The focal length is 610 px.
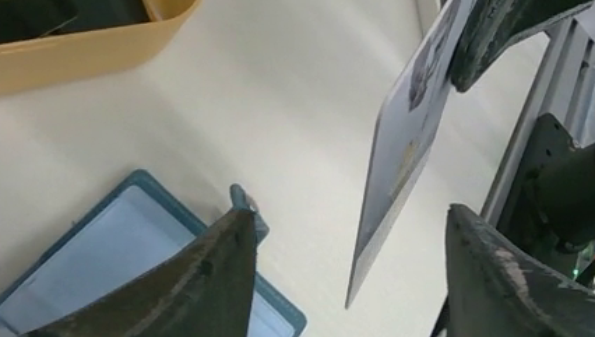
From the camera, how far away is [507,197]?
0.420 m

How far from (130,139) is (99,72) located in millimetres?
32

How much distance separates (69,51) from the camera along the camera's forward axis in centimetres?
23.8

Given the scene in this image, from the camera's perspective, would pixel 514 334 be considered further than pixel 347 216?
No

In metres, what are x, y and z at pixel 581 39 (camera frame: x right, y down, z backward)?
(0.313, -0.141, -0.630)

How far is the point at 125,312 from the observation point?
87 mm

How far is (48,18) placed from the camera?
24.3 cm

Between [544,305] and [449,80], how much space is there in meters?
0.066

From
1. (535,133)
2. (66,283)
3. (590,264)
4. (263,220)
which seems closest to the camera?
(66,283)

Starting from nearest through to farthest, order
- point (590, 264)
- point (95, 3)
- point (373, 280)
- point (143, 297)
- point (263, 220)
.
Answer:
point (143, 297)
point (95, 3)
point (263, 220)
point (373, 280)
point (590, 264)

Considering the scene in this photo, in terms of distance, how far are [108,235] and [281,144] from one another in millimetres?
111

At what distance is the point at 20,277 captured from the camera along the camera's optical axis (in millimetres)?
228

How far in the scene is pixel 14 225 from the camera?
237 millimetres

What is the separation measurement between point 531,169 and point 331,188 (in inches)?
7.47

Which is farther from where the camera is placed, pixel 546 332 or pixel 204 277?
pixel 204 277

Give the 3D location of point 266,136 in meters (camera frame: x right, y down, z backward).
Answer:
(-0.016, -0.017, -0.322)

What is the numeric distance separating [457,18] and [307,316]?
0.202 m

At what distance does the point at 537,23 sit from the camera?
0.519ft

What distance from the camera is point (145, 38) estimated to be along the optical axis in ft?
0.857

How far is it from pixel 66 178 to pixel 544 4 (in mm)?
193

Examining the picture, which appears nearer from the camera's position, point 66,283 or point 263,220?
point 66,283

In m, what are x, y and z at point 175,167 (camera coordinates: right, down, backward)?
(-0.055, -0.001, -0.284)

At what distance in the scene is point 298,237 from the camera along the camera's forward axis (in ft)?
1.008
